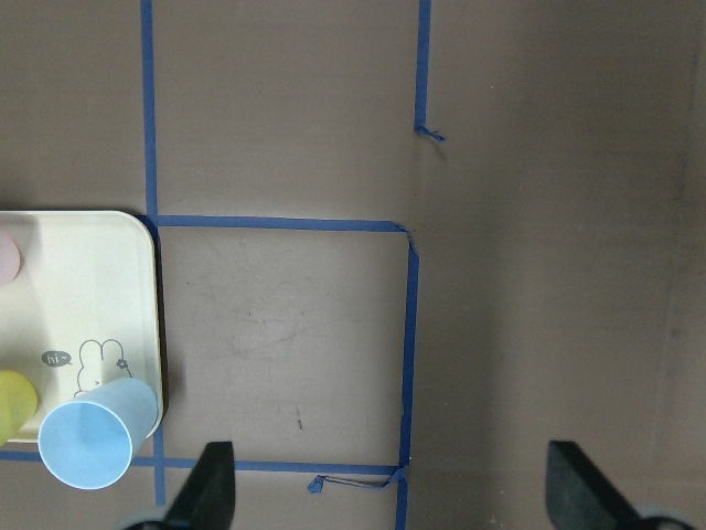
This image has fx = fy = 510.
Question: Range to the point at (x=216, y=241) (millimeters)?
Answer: 466mm

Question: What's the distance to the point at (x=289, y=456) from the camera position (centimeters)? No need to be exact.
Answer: 50cm

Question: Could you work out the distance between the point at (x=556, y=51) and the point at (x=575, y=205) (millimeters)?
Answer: 134mm

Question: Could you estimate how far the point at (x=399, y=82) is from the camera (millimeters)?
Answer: 441mm

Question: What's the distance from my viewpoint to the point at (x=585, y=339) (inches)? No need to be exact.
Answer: 19in

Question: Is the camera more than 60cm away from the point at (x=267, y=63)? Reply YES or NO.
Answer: NO

